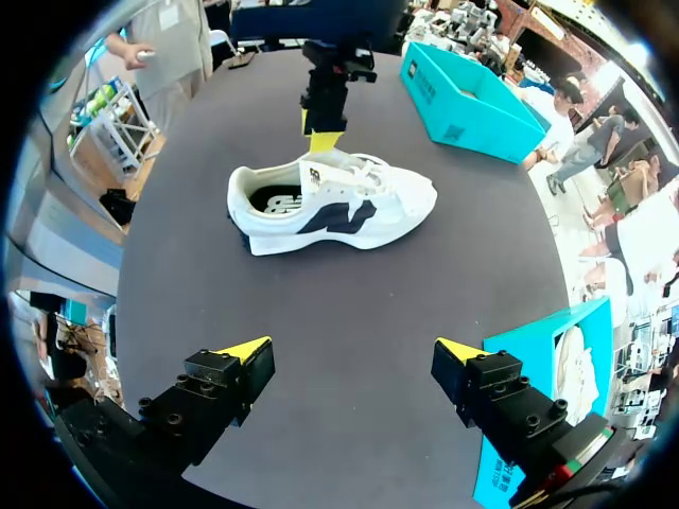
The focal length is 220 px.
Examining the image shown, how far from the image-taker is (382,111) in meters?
0.433

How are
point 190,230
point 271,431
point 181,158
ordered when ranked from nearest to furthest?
point 271,431, point 190,230, point 181,158

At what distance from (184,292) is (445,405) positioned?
16.73 inches

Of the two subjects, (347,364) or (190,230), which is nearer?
(347,364)

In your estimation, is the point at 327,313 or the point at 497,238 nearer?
the point at 327,313

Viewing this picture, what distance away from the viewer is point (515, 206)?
0.404 m

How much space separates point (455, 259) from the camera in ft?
1.102

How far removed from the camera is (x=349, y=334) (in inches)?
11.04

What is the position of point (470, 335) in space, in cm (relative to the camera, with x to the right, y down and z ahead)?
(18.1, 11.6, 30.0)

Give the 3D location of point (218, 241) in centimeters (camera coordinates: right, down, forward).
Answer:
(-20.6, -3.0, 29.3)

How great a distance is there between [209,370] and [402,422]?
29.2 centimetres

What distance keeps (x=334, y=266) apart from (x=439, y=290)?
0.523ft

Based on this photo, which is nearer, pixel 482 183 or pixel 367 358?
pixel 367 358

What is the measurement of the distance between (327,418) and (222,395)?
248 mm

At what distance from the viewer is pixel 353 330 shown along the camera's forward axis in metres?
0.283

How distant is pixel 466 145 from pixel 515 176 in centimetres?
16.8

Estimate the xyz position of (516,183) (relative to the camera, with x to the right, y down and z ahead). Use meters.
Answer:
(0.411, -0.195, 0.432)

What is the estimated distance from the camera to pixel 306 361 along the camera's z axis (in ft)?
0.860

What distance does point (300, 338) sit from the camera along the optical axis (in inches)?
10.64

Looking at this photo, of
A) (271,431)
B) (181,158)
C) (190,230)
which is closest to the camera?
(271,431)

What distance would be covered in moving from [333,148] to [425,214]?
0.507 feet

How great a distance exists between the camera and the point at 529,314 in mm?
326

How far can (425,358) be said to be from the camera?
282 mm
